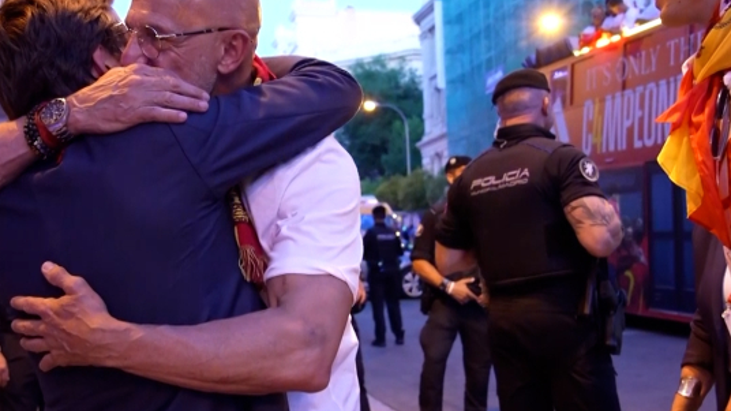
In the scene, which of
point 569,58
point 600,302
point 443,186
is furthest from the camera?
point 443,186

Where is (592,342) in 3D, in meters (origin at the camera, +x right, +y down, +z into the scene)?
(0.90, 0.55, 3.95)

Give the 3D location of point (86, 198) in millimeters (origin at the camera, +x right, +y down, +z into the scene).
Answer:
(-449, -11, 1523)

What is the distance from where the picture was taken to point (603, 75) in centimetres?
1340

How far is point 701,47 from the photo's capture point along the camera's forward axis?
217cm

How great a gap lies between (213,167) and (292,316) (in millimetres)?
276

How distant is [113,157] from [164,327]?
0.94 feet

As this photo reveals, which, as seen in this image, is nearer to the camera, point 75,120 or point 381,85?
point 75,120

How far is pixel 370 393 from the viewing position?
9.92 m

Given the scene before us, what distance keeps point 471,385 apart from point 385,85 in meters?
69.5

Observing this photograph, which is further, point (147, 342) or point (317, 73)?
point (317, 73)

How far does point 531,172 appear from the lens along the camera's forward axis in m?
4.21

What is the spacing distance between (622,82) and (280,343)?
12.1 m

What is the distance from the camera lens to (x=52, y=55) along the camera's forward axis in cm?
177

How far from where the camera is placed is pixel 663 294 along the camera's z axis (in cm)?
1331

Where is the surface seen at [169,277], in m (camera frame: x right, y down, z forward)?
(-0.32, 0.12, 1.55)

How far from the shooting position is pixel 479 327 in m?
6.78

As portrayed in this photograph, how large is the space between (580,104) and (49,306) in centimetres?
1315

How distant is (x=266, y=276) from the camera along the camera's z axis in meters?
1.65

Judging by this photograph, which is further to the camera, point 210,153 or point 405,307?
point 405,307

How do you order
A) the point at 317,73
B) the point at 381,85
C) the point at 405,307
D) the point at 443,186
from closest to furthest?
the point at 317,73, the point at 405,307, the point at 443,186, the point at 381,85

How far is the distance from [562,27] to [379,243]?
21548 mm

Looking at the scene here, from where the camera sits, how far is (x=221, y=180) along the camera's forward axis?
158 centimetres
